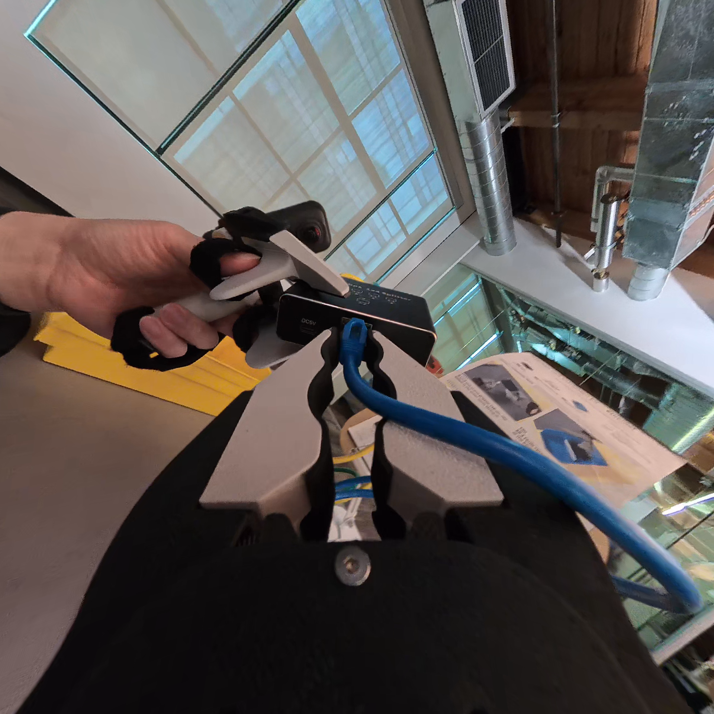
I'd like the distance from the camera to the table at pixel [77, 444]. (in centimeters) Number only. 30.0
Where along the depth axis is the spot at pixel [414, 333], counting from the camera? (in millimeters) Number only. 158
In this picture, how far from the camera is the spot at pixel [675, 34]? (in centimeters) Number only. 121.7
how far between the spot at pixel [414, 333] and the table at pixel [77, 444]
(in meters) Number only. 0.355
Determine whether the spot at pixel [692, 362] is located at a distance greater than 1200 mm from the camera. Yes.
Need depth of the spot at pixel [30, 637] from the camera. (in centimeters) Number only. 19.1
